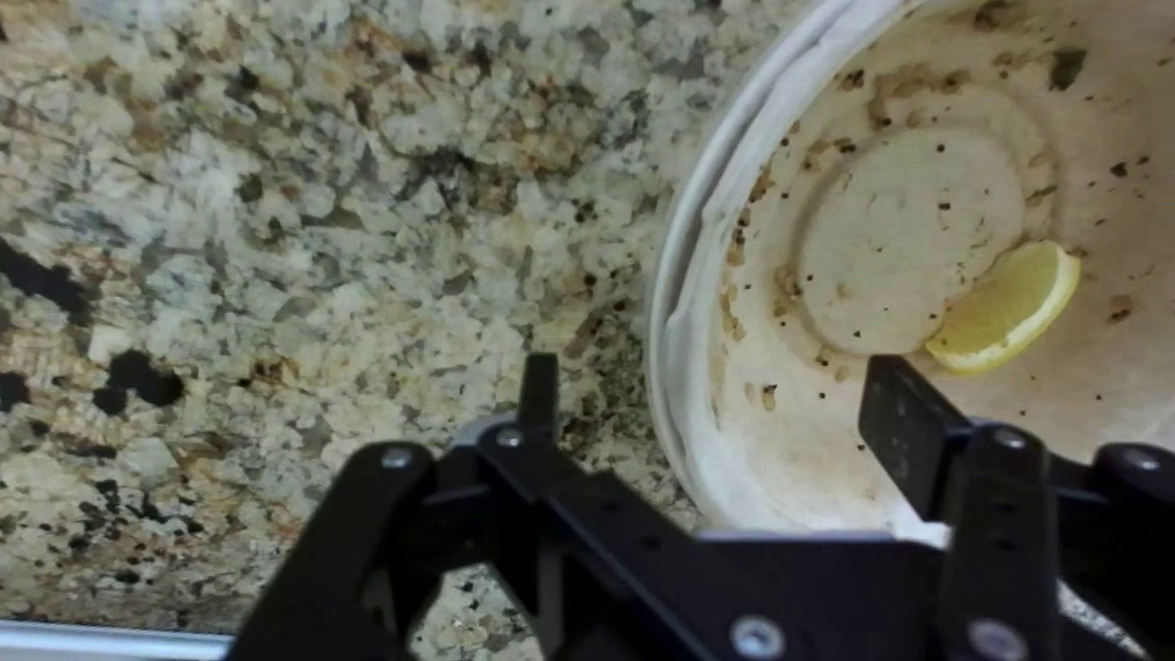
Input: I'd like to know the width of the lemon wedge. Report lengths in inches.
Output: The lemon wedge: about 1.0 in.
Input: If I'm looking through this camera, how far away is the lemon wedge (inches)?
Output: 9.1 in, roughly.
